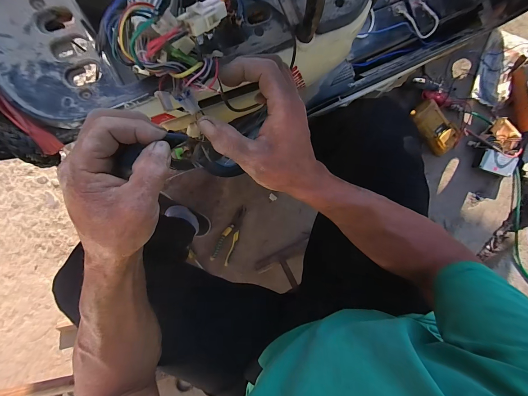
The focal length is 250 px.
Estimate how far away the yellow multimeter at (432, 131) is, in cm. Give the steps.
Edge pixels: (416, 106), (451, 149)
True size across the view ≈ 18.7 cm
Size in the image = √((451 - 416)² + (149 - 106)²) = 55 px
Depth = focal length × true size / size in the image = 250 × 18.7 / 55 = 85.0 cm
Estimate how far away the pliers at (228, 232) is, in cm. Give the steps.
Edge pixels: (246, 210), (224, 263)
True size across the view ≈ 18.7 cm
Size in the image = √((246 - 224)² + (263 - 210)²) = 57 px
Depth = focal length × true size / size in the image = 250 × 18.7 / 57 = 82.0 cm
